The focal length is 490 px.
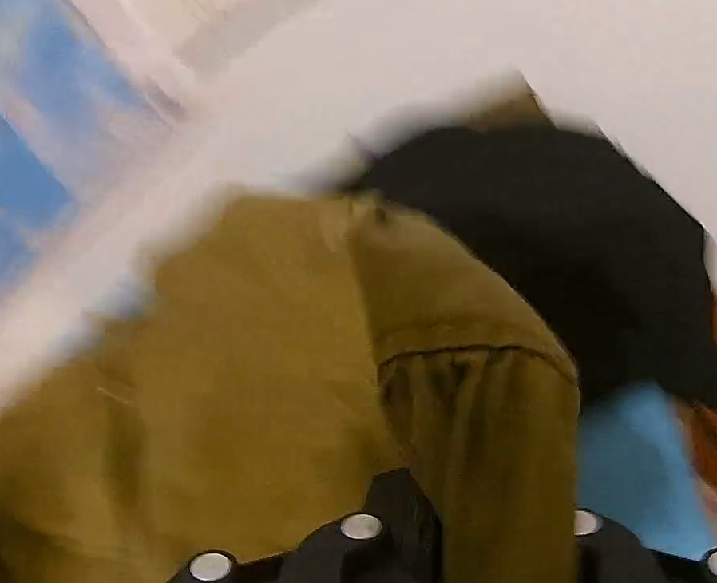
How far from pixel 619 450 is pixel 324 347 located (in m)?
0.15

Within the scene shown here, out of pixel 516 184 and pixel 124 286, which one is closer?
pixel 516 184

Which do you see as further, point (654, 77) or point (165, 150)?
point (165, 150)

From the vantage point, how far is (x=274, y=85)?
37.1 centimetres

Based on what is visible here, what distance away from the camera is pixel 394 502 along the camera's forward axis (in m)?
0.09

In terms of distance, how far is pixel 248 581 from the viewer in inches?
2.85

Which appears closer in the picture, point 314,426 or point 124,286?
point 314,426

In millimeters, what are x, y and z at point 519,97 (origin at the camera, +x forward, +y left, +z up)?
(348, -118, 152)

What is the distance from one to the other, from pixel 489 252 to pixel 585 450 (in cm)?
10.9

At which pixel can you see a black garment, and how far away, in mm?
(559, 240), 237 mm

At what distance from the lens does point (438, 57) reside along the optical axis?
35.1 centimetres

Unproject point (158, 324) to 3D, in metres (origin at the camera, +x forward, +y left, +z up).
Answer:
(0.356, 0.154, -0.023)

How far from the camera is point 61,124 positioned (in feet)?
1.26

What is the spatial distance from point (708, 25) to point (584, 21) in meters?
0.12

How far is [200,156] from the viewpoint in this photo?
418 millimetres

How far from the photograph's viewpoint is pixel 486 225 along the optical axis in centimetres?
25.4

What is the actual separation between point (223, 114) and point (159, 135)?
0.07 m

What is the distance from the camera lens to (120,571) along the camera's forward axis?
26.9 centimetres
